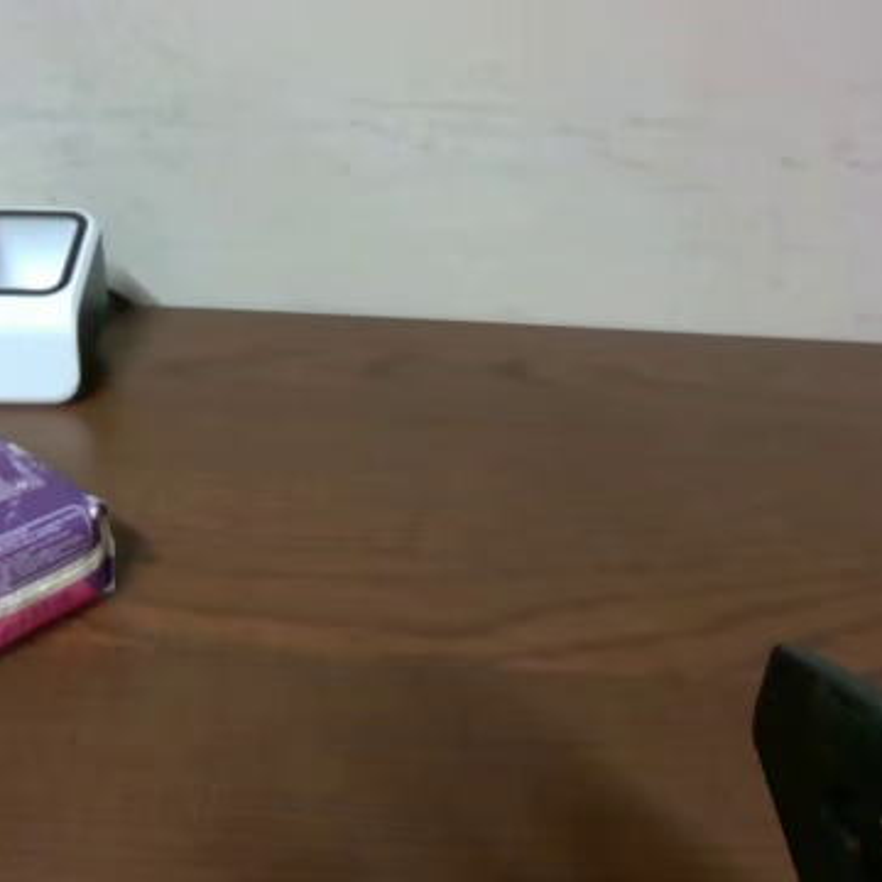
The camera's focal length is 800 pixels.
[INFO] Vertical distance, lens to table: 241 millimetres
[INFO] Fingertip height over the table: 163 millimetres
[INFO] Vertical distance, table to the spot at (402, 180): 104 millimetres
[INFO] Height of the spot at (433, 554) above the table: 0 millimetres
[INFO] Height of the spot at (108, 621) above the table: 0 millimetres
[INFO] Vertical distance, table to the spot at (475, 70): 179 millimetres
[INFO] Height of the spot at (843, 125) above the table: 155 millimetres
